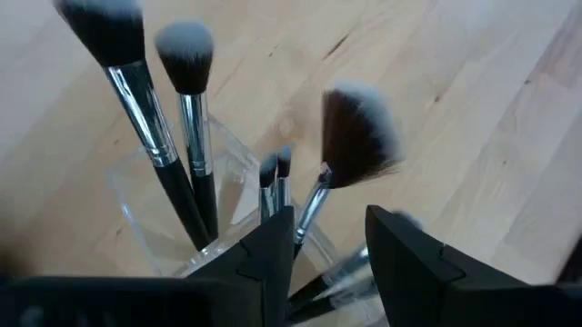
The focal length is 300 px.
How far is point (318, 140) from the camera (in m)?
0.223
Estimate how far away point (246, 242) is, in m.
0.073
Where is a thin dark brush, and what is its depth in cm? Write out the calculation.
Position in the image: (185, 44)
Endpoints: (160, 57), (212, 57)
Apparent size = 212 - 160 = 52 px
Physical size: about 1.9 cm
Distance = focal length * physical size / apparent size = 300 * 1.9 / 52 = 11.0 cm
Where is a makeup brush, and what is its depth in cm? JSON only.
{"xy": [104, 21], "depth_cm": 9.2}
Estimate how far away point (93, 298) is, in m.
0.035
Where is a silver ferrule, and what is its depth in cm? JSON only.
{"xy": [130, 78], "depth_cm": 10.8}
